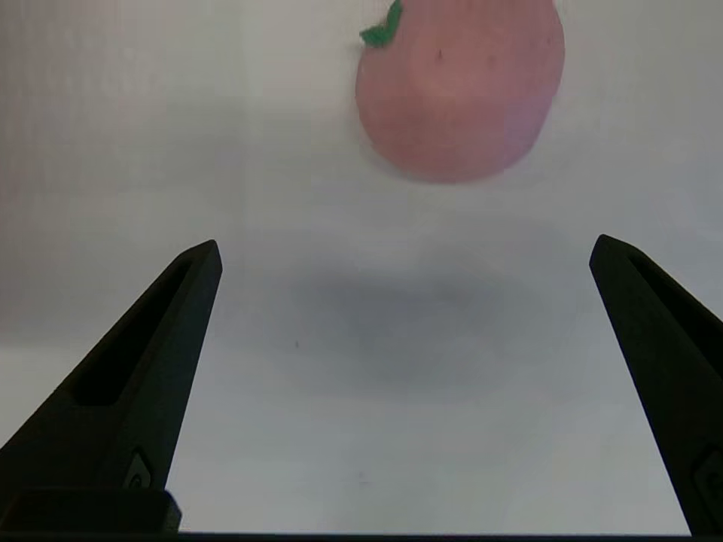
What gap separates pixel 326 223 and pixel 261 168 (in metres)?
0.035

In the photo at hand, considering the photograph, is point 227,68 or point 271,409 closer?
point 227,68

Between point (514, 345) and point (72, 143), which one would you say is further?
point (514, 345)

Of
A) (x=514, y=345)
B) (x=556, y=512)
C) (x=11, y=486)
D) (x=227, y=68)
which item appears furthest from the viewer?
(x=556, y=512)

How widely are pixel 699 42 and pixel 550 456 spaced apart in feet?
0.668

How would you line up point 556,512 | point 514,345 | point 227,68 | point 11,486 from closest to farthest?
point 11,486, point 227,68, point 514,345, point 556,512

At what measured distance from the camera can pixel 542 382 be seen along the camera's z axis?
0.795 feet

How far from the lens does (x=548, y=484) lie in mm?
259

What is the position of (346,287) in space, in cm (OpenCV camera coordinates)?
(-0.7, 0.8, 22.0)

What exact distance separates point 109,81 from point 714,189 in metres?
0.261

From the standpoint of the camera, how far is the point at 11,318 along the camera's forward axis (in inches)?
8.32

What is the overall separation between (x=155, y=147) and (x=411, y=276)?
121 millimetres

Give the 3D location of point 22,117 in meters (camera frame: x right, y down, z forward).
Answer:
(-0.132, -0.060, 0.188)

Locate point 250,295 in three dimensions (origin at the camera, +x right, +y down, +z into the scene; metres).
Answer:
(-0.050, 0.011, 0.218)

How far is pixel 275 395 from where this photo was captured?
0.767ft

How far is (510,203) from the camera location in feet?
0.700

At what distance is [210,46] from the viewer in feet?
0.611

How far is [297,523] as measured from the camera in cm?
25.5

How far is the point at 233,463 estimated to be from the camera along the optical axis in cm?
24.2

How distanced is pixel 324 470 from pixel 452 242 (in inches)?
5.22

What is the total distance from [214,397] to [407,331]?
0.097 meters

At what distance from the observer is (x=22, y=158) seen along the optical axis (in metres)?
0.192
